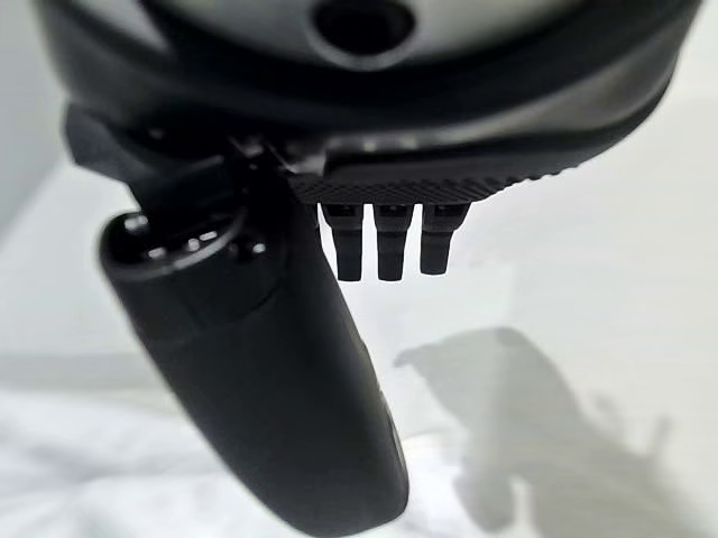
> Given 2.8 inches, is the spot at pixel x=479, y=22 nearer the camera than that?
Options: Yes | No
Yes
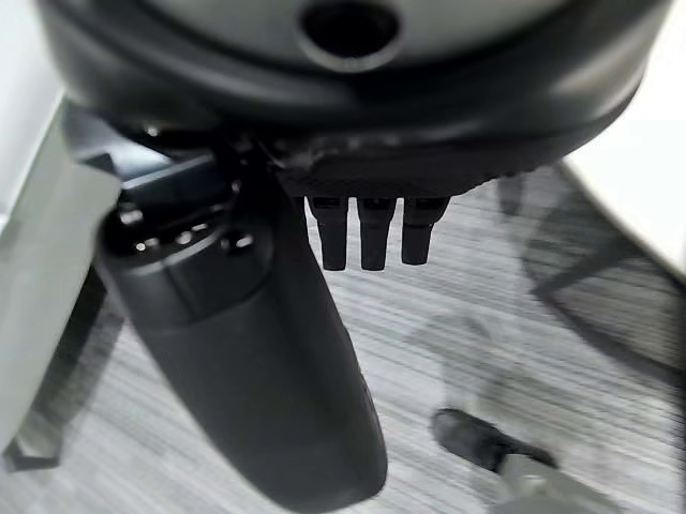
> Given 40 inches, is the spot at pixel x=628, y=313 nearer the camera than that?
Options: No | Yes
Yes
